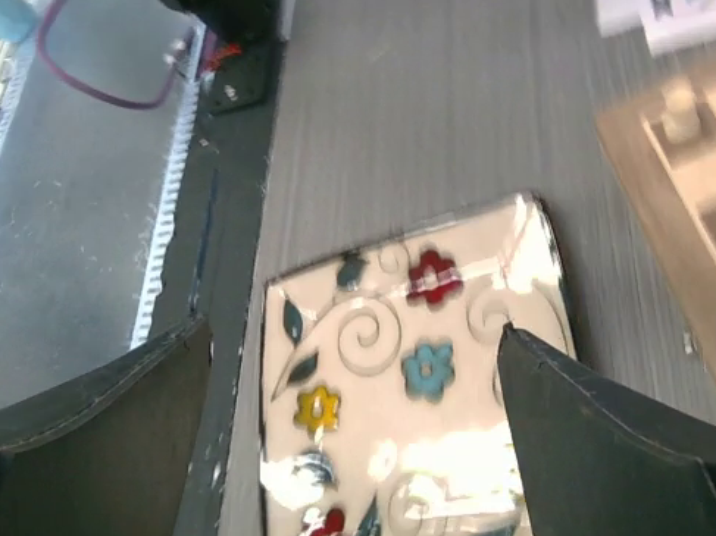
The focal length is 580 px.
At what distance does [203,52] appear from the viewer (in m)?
0.60

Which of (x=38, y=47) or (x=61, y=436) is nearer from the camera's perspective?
(x=61, y=436)

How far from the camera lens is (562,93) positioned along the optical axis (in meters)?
0.38

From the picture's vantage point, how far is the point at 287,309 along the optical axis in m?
0.41

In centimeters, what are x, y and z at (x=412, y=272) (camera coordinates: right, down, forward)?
(3.5, 0.3, 37.2)

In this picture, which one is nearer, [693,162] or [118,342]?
[693,162]

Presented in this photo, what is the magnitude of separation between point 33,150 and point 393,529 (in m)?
0.65

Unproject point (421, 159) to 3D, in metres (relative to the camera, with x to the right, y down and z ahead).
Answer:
(0.046, -0.079, 0.418)

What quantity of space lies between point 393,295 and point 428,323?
32 millimetres

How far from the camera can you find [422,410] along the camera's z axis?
342mm

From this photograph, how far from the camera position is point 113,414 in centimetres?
9.3

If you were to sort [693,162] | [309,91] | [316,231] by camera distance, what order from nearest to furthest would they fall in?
1. [693,162]
2. [316,231]
3. [309,91]

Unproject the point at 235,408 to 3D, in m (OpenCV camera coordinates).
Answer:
(-0.090, 0.104, 0.427)

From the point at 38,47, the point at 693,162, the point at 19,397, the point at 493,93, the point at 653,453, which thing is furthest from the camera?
the point at 38,47

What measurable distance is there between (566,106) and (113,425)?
1.166 ft

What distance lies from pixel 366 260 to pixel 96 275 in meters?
0.32

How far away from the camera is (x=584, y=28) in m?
0.39

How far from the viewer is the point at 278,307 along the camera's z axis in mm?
414

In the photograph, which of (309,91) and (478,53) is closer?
(478,53)

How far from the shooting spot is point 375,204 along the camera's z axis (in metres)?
0.42

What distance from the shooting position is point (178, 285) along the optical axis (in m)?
0.50

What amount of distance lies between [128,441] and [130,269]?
475 millimetres

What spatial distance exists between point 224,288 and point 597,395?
40.5 centimetres
